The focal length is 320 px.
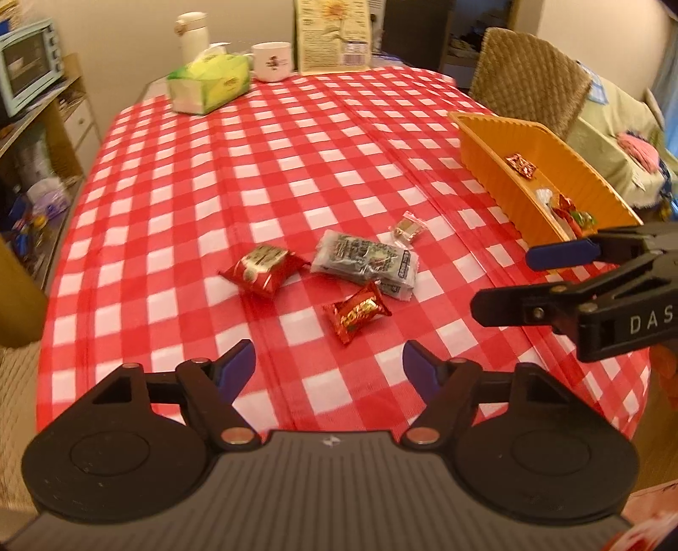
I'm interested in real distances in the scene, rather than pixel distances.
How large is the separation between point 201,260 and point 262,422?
15.8 centimetres

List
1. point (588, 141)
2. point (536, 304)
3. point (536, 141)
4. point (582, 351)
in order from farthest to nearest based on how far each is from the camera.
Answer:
point (588, 141)
point (536, 141)
point (536, 304)
point (582, 351)

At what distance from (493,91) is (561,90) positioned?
10.96 inches

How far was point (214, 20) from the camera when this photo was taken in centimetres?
92.6

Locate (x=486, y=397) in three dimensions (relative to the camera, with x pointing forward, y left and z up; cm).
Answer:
(8.3, -4.8, -4.0)

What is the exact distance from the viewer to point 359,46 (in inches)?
25.19

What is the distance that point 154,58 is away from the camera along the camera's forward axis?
3.113 feet

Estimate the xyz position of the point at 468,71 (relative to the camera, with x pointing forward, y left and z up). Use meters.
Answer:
(2.722, -1.498, 2.137)

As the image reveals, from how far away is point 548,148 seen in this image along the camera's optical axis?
1.330 feet

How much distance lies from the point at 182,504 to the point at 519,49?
1243 millimetres

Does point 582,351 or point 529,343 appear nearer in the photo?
point 582,351

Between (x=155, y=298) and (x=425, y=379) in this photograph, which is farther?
(x=155, y=298)

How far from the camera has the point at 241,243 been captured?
0.289 metres

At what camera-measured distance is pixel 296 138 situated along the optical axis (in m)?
0.426

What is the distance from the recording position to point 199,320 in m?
0.238

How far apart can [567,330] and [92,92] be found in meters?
1.617

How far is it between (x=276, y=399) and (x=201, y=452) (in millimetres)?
159

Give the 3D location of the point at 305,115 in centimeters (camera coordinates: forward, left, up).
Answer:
(48.2, 4.2, 25.4)

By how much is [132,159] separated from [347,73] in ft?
1.728

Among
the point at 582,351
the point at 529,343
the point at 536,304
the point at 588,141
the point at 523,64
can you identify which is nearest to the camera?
the point at 582,351

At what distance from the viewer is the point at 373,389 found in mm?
211

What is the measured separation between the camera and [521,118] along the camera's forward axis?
2.789 ft

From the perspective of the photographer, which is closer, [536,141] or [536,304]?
[536,304]
